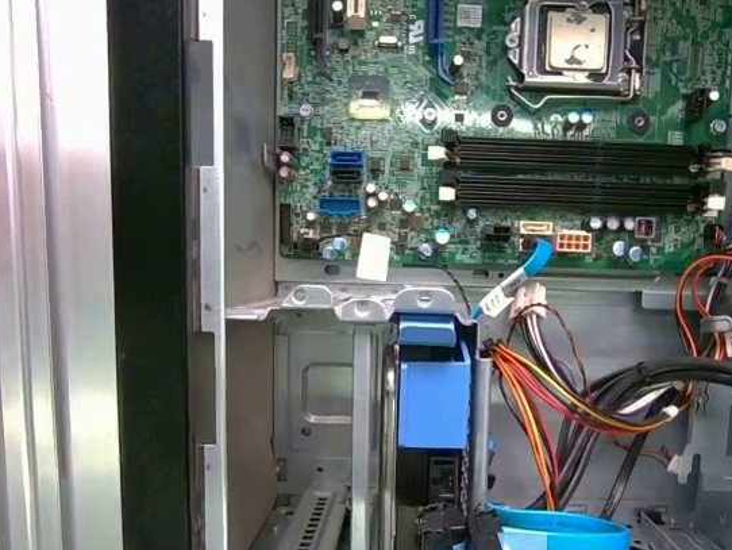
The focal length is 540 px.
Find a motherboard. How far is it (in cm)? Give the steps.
Position in the image: (466, 131)
Edges: (277, 125), (726, 137)
Size in the image = sqrt((726 - 277)^2 + (137 - 125)^2) = 449 px
True size: about 24.9 cm
Depth = focal length * true size / size in the image = 540 * 24.9 / 449 = 29.9 cm
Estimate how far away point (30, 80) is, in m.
0.303
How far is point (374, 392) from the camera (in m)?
0.171
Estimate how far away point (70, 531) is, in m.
0.331
